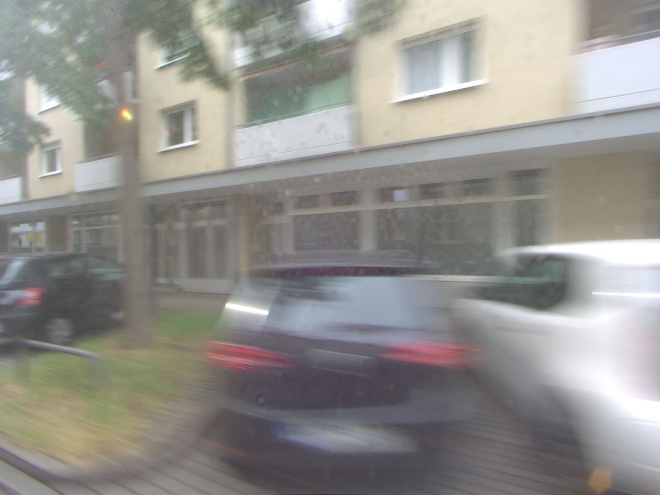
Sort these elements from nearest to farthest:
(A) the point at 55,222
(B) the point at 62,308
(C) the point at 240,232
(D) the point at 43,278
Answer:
(D) the point at 43,278 < (B) the point at 62,308 < (C) the point at 240,232 < (A) the point at 55,222

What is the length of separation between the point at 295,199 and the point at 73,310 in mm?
6172

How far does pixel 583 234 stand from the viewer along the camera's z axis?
784 cm

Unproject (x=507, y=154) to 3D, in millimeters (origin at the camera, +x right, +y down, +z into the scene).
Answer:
(3212, -1612, 7426)

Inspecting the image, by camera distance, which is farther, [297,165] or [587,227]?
[297,165]

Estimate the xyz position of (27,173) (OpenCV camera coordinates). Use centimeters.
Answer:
(-1613, -379, 2128)

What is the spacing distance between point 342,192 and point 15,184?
1717cm

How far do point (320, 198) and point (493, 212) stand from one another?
5.32 metres

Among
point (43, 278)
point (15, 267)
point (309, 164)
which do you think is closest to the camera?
point (43, 278)

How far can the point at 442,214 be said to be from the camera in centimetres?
920

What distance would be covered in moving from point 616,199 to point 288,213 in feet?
24.4

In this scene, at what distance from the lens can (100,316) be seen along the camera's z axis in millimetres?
7142

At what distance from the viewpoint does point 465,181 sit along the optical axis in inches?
353

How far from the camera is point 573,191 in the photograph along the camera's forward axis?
26.0ft

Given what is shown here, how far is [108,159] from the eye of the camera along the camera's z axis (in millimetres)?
14892

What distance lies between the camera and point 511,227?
333 inches

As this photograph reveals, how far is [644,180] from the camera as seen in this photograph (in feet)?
24.2

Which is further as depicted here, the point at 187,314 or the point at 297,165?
the point at 297,165

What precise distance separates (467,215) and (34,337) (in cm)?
871

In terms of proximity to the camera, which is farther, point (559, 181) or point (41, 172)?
point (41, 172)

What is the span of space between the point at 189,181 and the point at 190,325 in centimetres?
608

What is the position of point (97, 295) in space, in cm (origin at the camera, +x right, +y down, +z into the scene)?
(-408, 80, 699)

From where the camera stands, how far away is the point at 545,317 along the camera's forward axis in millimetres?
2911
